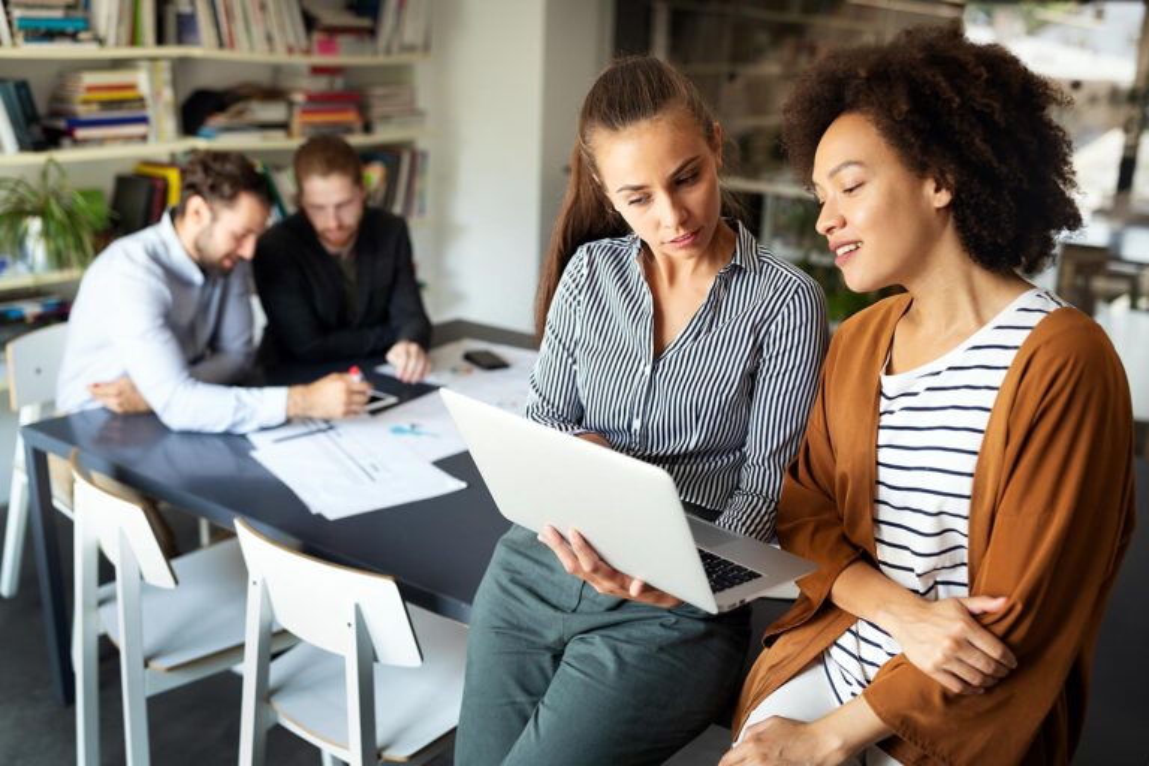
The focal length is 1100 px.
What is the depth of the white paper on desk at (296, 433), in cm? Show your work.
Edges: (250, 443), (330, 421)
Physical size ≈ 17.3 cm
Size in pixels = sqrt((330 - 250)^2 + (443 - 421)^2) = 83 px
Depth = focal length * physical size / size in pixels = 1100 * 17.3 / 83 = 229.3 cm
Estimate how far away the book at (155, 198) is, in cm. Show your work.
Edges: (150, 175), (150, 225)
Physical size ≈ 16.7 cm
Size in pixels = 225 - 175 = 50 px
Depth = focal length * physical size / size in pixels = 1100 * 16.7 / 50 = 367.4 cm
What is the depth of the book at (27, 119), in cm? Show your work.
Edges: (14, 78), (35, 150)
Physical size ≈ 23.0 cm
Size in pixels = sqrt((35 - 14)^2 + (150 - 78)^2) = 75 px
Depth = focal length * physical size / size in pixels = 1100 * 23.0 / 75 = 337.3 cm
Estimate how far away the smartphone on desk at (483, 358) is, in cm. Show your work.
Edges: (463, 358), (507, 361)
Physical size ≈ 11.3 cm
Size in pixels = sqrt((507 - 463)^2 + (361 - 358)^2) = 44 px
Depth = focal length * physical size / size in pixels = 1100 * 11.3 / 44 = 282.5 cm
